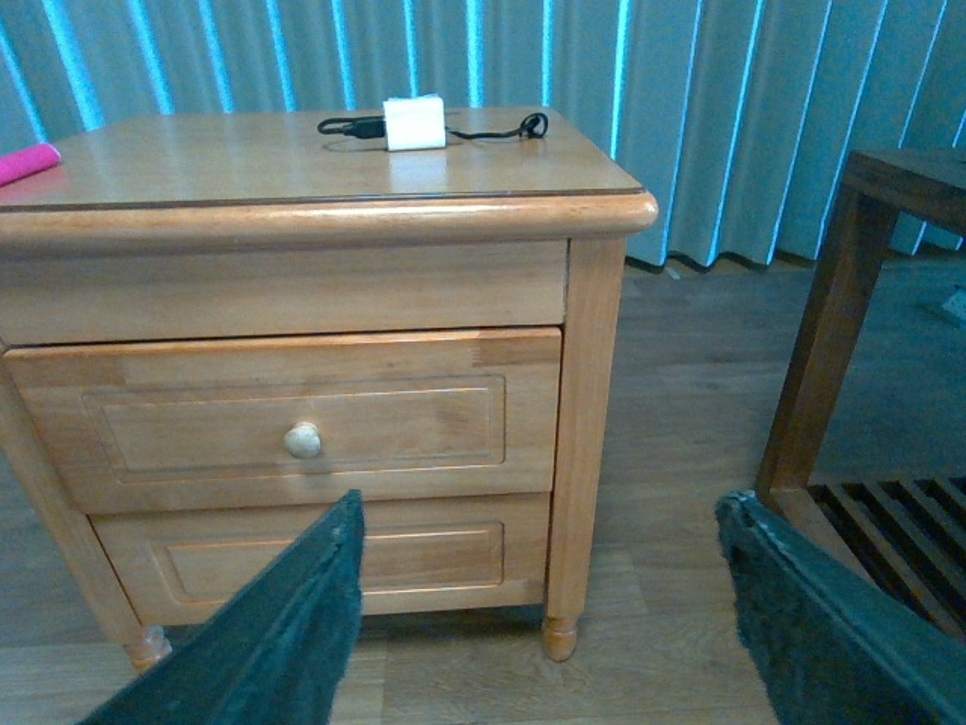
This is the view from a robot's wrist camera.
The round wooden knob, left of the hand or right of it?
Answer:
left
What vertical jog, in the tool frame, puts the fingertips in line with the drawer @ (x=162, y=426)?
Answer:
182 millimeters down
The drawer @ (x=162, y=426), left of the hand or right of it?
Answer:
left
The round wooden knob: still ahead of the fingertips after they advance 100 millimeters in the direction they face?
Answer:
yes
